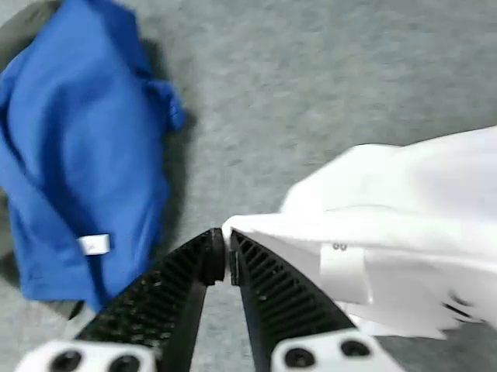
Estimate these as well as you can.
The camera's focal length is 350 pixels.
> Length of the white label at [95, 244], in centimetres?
2.0
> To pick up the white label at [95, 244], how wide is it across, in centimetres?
1.4
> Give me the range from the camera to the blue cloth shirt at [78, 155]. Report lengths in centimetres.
24.7
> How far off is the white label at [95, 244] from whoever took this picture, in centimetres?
24.3
